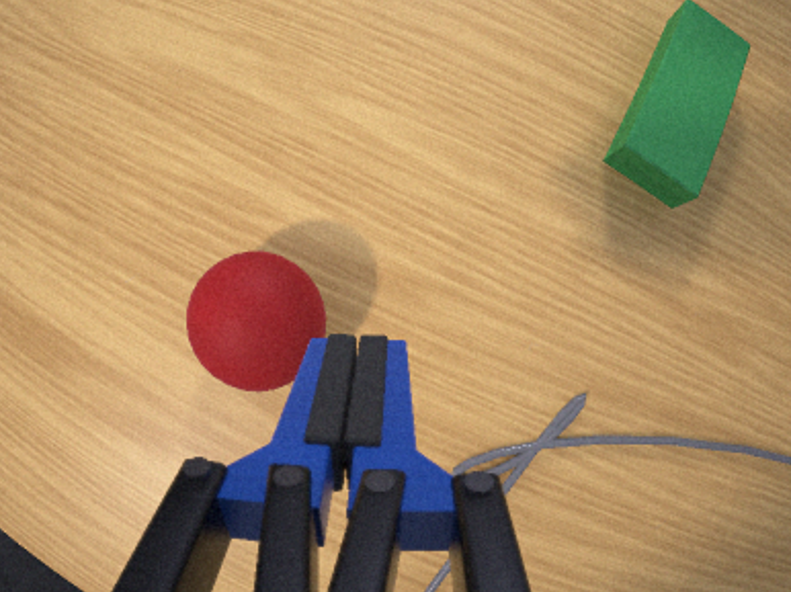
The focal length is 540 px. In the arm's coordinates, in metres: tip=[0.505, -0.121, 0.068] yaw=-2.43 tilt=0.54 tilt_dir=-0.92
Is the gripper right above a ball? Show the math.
Ball: pixel (255, 320)
Where the gripper would land: (372, 336)
Offset right in the image ≈ -0.047 m
Offset up in the image ≈ 0.008 m
Image right, in the arm's axes = (cos(yaw), sin(yaw)) = (cos(-2.43), sin(-2.43)) = (-0.757, -0.653)
Image up, in the arm's axes = (-sin(yaw), cos(yaw)) = (0.653, -0.757)
Move = offset right · image right + offset up · image up = -0.047 · (-0.757, -0.653) + 0.008 · (0.653, -0.757) = (0.041, 0.025) m
Goal = tip + move = (0.505, -0.121) + (0.041, 0.025) = (0.546, -0.096) m
Length of the move = √(0.041² + 0.025²) = 0.048 m
Lined up (within 0.02 m)? 0.048 ≥ 0.02, so no
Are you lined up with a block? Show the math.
Block: pixel (681, 107)
Where the gripper would land: (372, 336)
Offset right in the image ≈ 0.172 m
Offset up in the image ≈ 0.125 m
Image right, in the arm's axes = (cos(yaw), sin(yaw)) = (cos(-2.43), sin(-2.43)) = (-0.757, -0.653)
Image up, in the arm's axes = (-sin(yaw), cos(yaw)) = (0.653, -0.757)
Move = offset right · image right + offset up · image up = 0.172 · (-0.757, -0.653) + 0.125 · (0.653, -0.757) = (-0.049, -0.207) m
Goal = tip + move = (0.505, -0.121) + (-0.049, -0.207) = (0.456, -0.328) m
Length of the move = √((-0.049)² + (-0.207)²) = 0.213 m
Lined up (within 0.02 m)? 0.213 ≥ 0.02, so no
